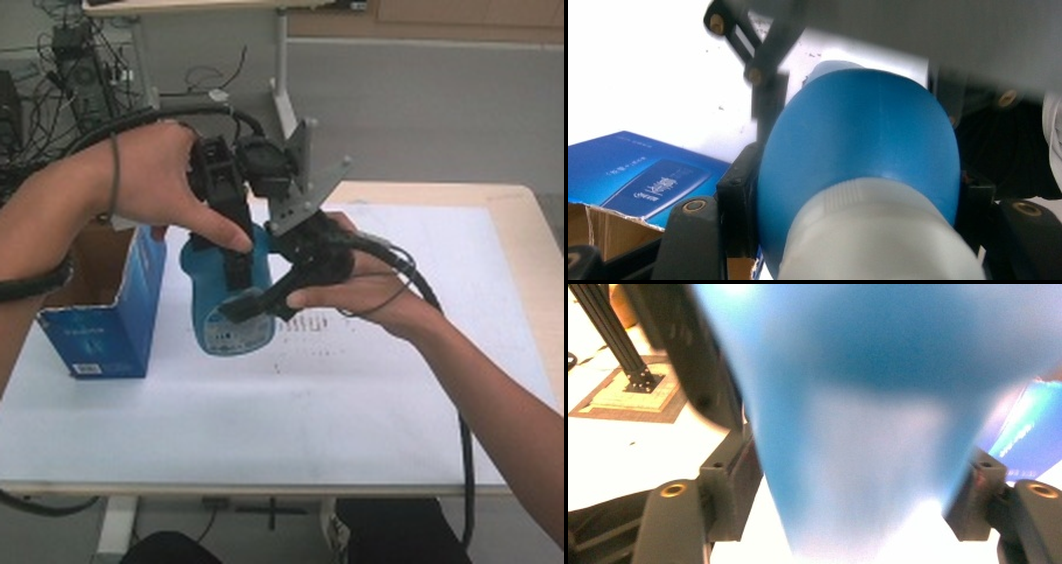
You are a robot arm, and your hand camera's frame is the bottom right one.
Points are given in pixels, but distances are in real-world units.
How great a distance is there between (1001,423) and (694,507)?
0.290 metres

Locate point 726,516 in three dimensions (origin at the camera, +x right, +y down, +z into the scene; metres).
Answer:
(-0.026, 0.027, 0.073)

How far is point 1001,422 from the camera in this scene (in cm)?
25.2

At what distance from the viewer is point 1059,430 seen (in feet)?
0.824

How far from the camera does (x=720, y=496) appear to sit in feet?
0.235

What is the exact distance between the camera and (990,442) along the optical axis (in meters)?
0.275

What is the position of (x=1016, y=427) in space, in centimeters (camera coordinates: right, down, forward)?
(20.5, 0.5, 25.5)

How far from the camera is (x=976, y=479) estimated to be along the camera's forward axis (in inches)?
2.83

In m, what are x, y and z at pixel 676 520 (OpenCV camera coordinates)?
(-0.032, 0.022, 0.057)

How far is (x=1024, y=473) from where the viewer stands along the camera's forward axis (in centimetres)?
30.8

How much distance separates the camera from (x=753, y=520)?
0.975 ft

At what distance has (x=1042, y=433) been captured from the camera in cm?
25.7

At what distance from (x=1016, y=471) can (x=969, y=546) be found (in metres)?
0.113

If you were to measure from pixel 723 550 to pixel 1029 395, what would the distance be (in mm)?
337

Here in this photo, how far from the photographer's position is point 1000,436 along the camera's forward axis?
0.266 meters
